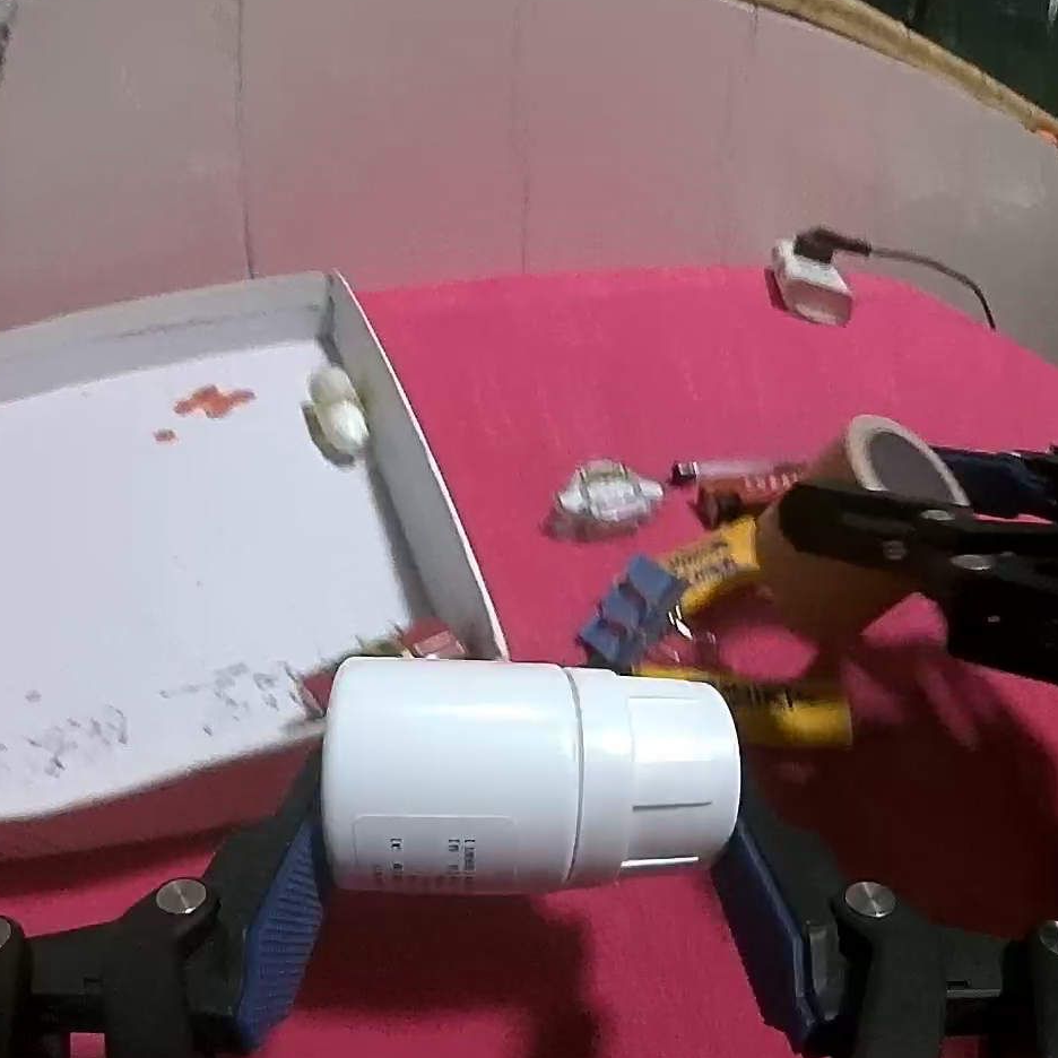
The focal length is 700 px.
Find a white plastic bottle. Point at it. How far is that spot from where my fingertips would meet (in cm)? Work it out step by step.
Where the fingertips would meet: at (519, 780), depth ~ 13.1 cm
White plastic bottle: at (523, 775), depth ~ 8.9 cm
Forward = object depth - fingertip depth = 8.9 - 13.1 = -4.2 cm
Right of the fingertips ~ 0.1 cm
Down from the fingertips ~ -1.2 cm
Distance = sqrt(forward**2 + right**2 + down**2) = sqrt((-4.2)**2 + 0.1**2 + (-1.2)**2) = 4.4 cm
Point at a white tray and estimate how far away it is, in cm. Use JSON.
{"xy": [416, 447], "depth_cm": 22.3}
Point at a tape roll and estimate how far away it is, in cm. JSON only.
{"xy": [829, 589], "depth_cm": 17.2}
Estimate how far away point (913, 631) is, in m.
0.227
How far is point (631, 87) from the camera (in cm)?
40.1
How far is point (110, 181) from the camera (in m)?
0.305
